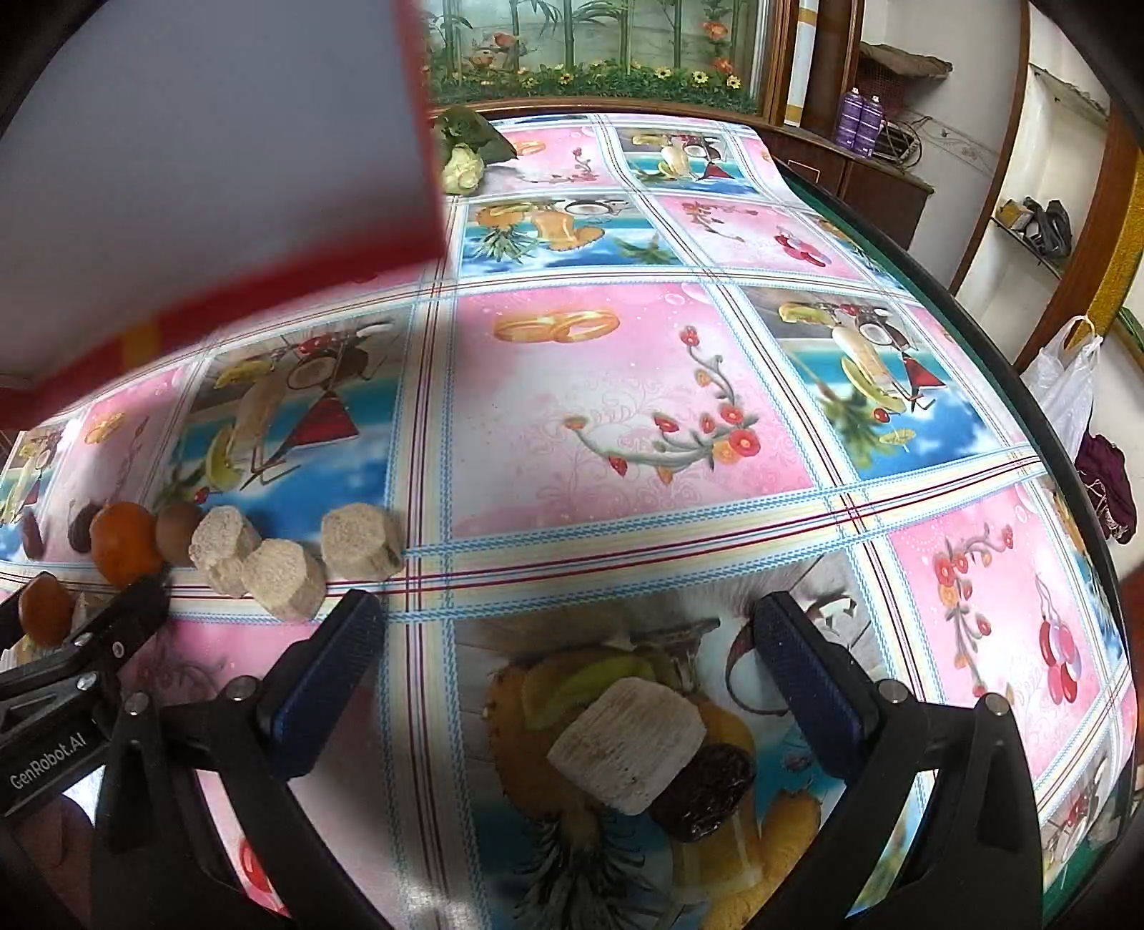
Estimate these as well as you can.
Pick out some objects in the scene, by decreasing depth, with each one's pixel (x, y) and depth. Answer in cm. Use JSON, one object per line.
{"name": "green leafy vegetable", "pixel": [457, 124], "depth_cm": 26.4}
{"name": "beige chunk", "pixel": [360, 541], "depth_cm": 11.1}
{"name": "beige chunk", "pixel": [219, 544], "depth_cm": 10.3}
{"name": "beige chunk", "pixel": [286, 580], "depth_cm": 10.3}
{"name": "black dried fruit", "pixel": [711, 787], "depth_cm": 7.4}
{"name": "beige chunk", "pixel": [627, 746], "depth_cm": 7.4}

